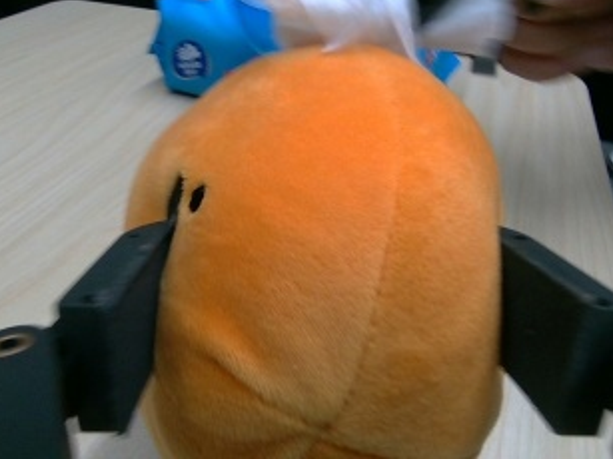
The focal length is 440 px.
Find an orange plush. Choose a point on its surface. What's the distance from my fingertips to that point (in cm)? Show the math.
Where the fingertips would meet: pixel (318, 248), depth ≈ 11.4 cm
Orange plush: pixel (326, 344), depth ≈ 6.9 cm
Forward = object depth − fingertip depth = 6.9 − 11.4 = -4.5 cm
Right of the fingertips ≈ -0.2 cm
Down from the fingertips ≈ 1.2 cm
Distance = √(forward² + right² + down²) = √((-4.5)² + (-0.2)² + 1.2²) = 4.7 cm
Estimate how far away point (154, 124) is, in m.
0.307
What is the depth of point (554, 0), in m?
0.145
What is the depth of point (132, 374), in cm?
7.2
